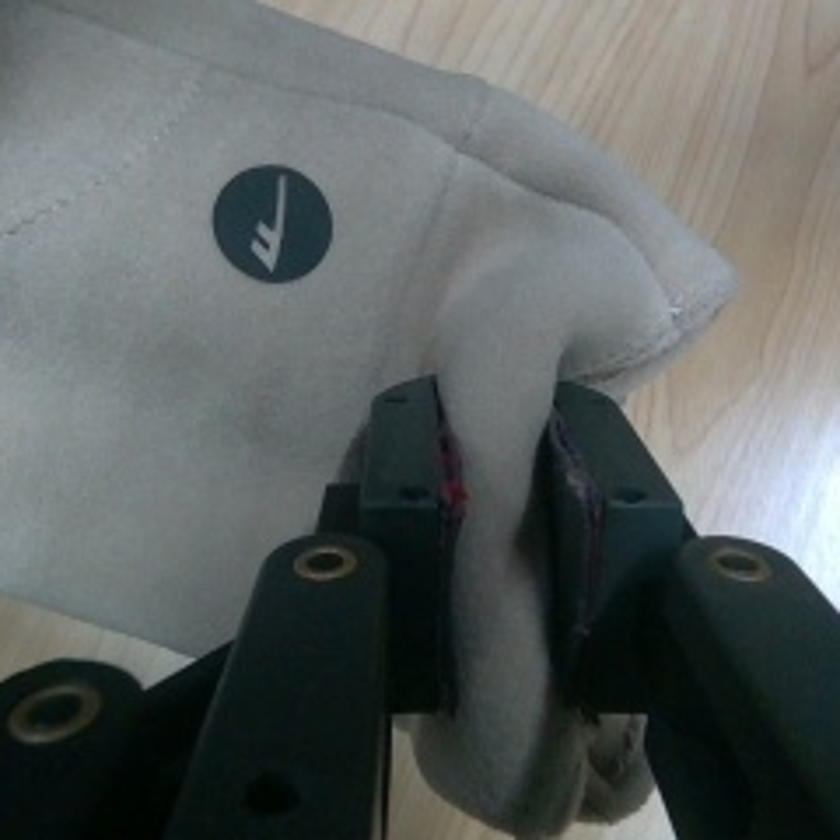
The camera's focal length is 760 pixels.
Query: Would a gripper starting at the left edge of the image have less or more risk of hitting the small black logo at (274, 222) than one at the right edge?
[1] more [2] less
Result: 1
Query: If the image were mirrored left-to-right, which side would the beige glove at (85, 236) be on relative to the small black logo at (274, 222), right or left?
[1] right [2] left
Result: 1
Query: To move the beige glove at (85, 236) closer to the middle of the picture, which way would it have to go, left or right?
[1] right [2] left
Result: 1
